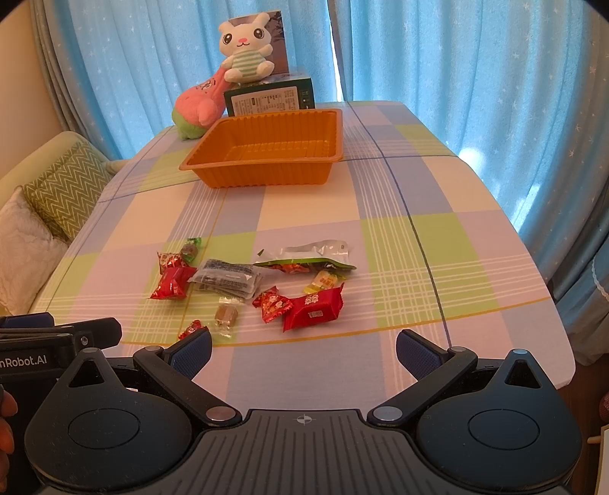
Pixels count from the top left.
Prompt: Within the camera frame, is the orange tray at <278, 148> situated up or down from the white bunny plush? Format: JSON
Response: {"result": "down"}

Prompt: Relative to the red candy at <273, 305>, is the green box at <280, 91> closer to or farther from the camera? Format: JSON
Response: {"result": "farther"}

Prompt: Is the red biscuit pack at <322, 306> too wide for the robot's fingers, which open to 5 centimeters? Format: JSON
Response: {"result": false}

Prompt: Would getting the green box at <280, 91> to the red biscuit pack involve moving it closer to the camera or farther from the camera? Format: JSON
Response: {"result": "closer"}

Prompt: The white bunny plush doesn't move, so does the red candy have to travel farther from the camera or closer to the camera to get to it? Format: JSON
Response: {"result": "farther"}

